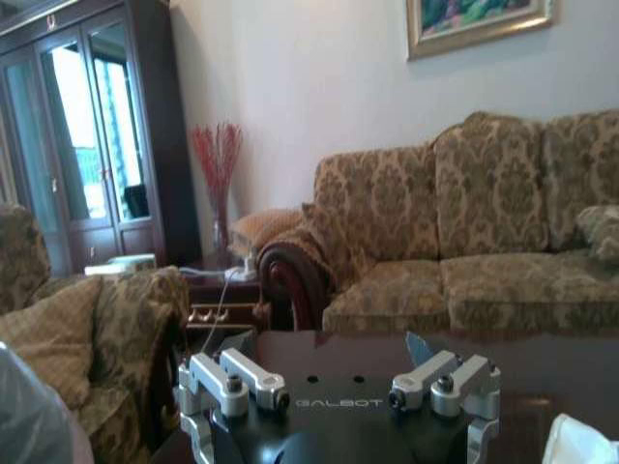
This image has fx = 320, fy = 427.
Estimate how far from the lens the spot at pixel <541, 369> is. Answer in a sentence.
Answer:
The depth of the spot at pixel <541, 369> is 68.8 cm.
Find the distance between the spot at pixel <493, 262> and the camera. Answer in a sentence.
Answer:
Relative to the camera, the spot at pixel <493, 262> sits at a depth of 150.4 cm.
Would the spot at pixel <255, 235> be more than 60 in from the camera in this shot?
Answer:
yep
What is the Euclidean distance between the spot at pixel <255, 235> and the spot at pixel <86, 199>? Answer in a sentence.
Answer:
The distance from the spot at pixel <255, 235> to the spot at pixel <86, 199> is 163.0 cm.
